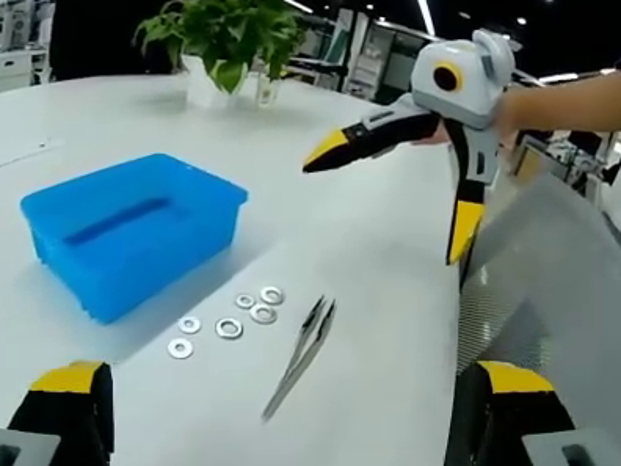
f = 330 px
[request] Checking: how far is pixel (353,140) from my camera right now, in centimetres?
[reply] 28.5 cm
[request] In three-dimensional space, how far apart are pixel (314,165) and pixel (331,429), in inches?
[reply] 8.4 in
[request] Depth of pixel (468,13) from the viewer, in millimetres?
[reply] 4012 mm
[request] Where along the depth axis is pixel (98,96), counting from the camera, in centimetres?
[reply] 67.0 cm
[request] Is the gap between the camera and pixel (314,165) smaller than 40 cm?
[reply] yes
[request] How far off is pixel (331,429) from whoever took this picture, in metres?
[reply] 0.171 m
